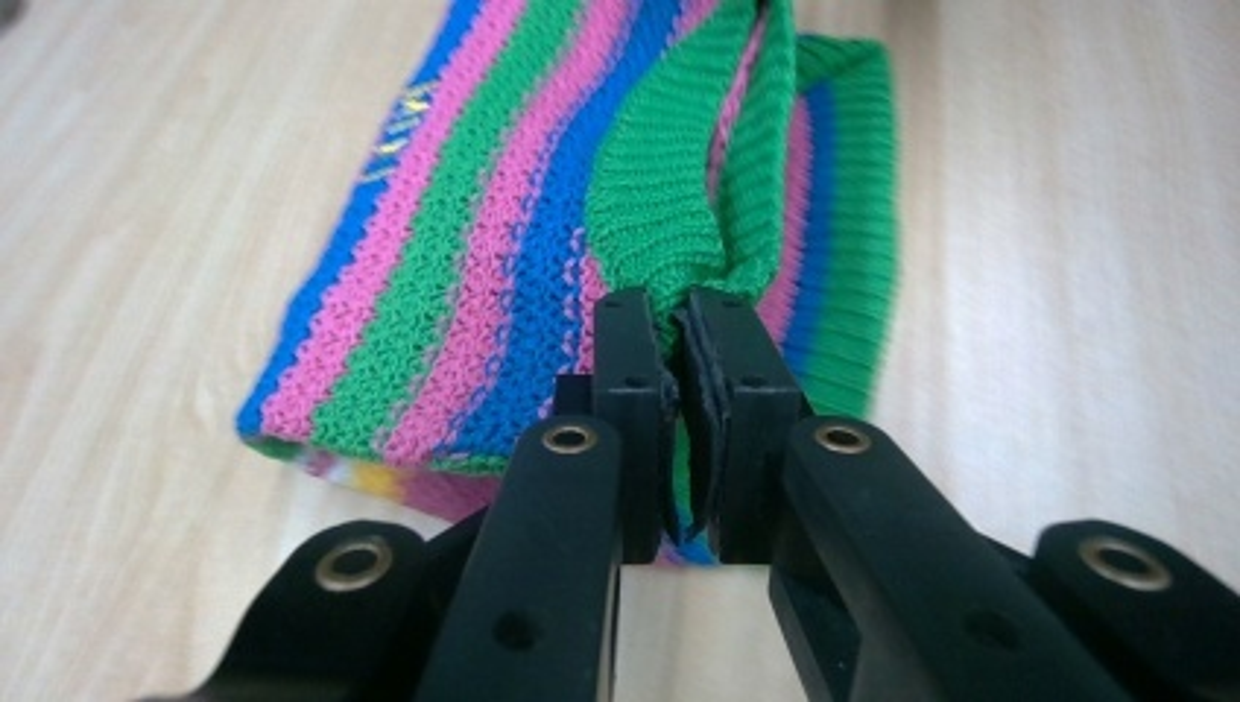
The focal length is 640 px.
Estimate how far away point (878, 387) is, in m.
0.147
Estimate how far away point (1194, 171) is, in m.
0.156
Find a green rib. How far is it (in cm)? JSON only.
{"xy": [393, 355], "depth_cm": 11.8}
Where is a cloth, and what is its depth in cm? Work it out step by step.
Pixel: (630, 144)
Opposite edges: (323, 260), (893, 260)
Size in pixels = 893 − 323 = 570 px
Actual size ≈ 13.5 cm
Depth = focal length × actual size ÷ size in pixels = 640 × 13.5 ÷ 570 = 15.2 cm
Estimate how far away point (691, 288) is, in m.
0.106
